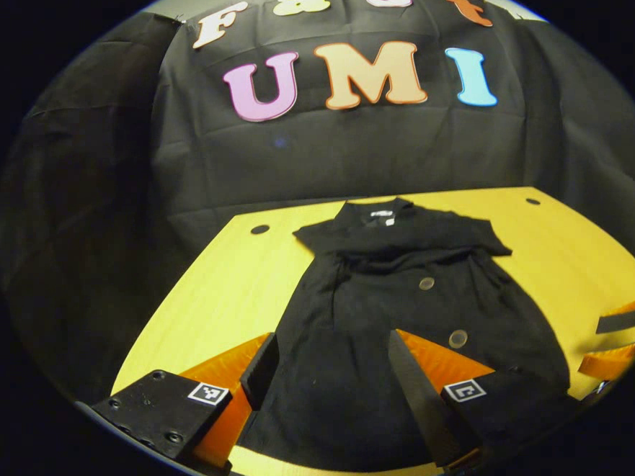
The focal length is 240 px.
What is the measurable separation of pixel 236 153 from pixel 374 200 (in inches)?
21.42

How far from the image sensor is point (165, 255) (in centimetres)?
80.0

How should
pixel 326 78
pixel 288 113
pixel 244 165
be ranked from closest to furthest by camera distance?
pixel 326 78 < pixel 288 113 < pixel 244 165

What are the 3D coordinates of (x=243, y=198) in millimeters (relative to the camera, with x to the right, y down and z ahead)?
(-289, -174, 849)

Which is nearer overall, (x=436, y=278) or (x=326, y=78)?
(x=436, y=278)

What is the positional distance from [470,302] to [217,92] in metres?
1.036

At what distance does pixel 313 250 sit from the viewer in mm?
397

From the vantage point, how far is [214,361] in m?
0.092

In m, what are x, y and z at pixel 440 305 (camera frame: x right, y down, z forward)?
(0.144, 0.092, 0.232)

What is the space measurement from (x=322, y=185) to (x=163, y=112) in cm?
80.7

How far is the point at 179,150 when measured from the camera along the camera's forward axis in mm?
753

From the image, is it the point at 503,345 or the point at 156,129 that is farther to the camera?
the point at 156,129

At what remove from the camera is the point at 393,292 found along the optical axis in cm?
27.6

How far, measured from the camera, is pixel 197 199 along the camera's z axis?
33.46 inches

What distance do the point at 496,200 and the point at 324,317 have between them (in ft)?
1.861

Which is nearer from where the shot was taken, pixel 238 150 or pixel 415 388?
pixel 415 388

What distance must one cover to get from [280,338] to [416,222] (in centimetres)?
30.2

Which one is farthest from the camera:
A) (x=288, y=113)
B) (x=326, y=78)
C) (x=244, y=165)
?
(x=244, y=165)

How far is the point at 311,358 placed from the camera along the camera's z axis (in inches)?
8.45

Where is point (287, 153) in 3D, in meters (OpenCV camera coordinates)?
(-0.111, -0.337, 0.752)

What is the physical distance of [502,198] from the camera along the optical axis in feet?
1.570

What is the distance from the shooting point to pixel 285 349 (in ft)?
0.763

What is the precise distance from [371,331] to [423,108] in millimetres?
743
